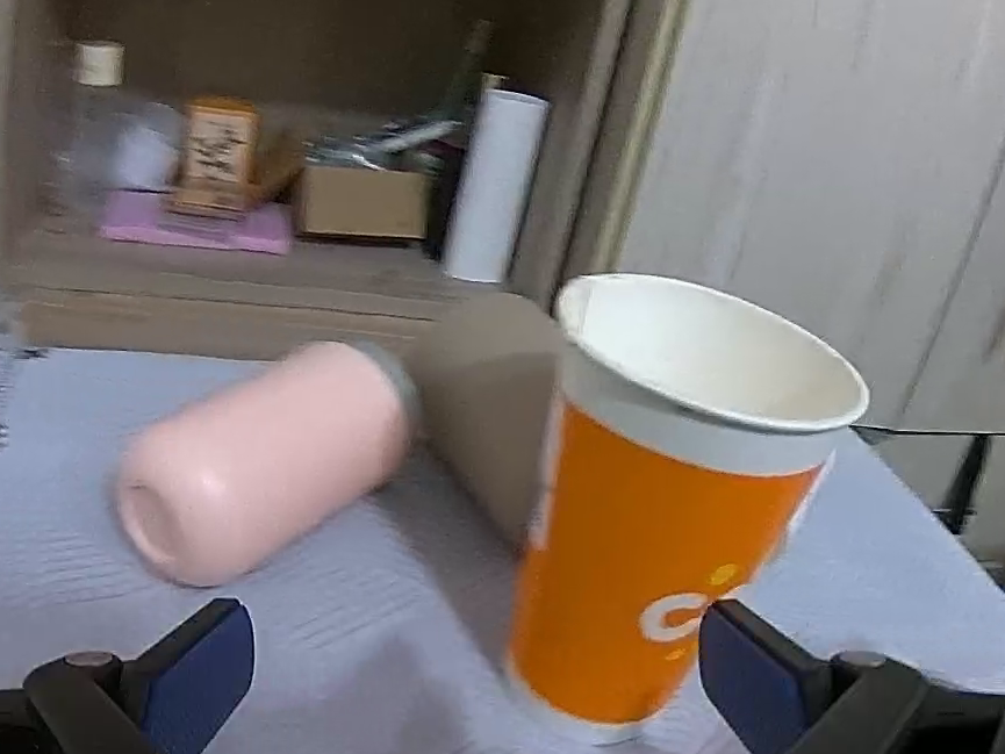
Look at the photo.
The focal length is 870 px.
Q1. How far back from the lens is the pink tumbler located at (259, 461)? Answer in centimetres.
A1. 28.1 centimetres

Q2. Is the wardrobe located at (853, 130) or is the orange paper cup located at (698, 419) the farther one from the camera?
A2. the wardrobe

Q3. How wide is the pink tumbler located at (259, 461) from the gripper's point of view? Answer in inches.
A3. 2.3 inches

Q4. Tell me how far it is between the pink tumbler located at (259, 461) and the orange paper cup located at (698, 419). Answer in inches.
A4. 5.9 inches

